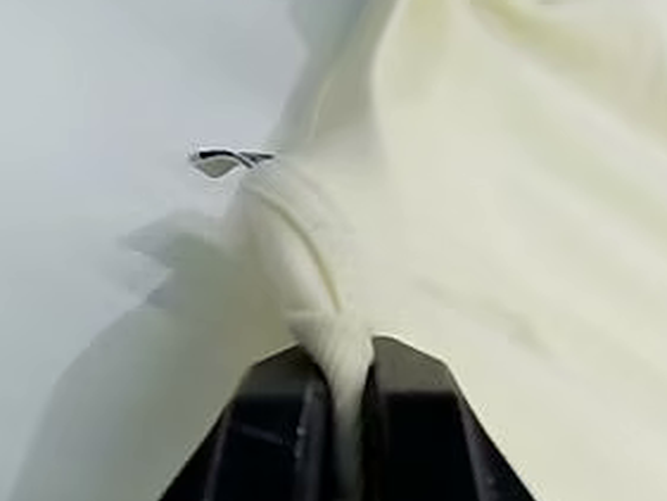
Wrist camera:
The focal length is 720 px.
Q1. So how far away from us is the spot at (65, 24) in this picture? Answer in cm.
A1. 15.7

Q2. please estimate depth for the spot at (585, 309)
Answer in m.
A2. 0.169

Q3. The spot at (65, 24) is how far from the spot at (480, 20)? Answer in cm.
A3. 10.4

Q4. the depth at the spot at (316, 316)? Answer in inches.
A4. 4.0

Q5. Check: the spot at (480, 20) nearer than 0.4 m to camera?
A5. yes

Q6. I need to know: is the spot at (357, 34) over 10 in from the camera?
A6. no

